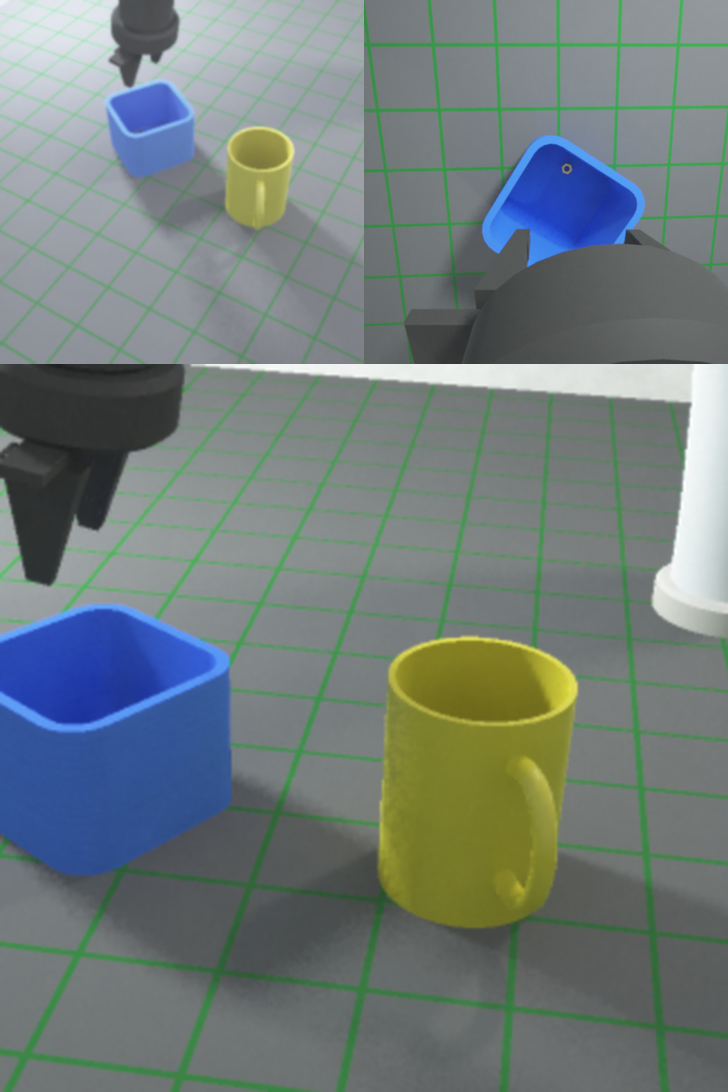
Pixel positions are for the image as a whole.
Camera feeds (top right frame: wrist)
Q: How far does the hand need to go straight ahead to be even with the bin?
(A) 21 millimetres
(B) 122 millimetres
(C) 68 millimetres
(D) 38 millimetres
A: B
